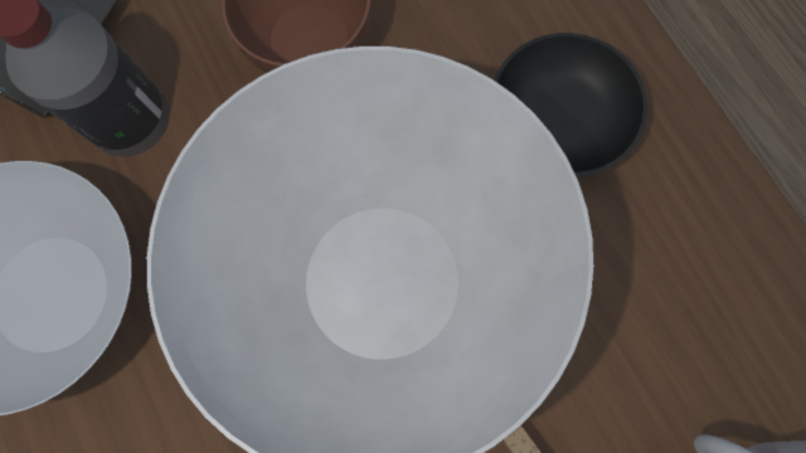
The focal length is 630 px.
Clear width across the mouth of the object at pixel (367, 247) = 9 inches
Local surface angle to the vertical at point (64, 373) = 39°
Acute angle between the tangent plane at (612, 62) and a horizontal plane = 57°
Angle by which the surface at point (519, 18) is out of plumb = 90°
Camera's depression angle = 76°
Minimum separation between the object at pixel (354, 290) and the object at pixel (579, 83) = 2 inches
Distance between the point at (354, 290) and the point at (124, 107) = 8 inches
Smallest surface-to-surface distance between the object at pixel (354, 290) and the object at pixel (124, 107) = 3 inches
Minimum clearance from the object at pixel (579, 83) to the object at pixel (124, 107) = 10 inches
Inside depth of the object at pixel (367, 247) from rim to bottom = 5 inches
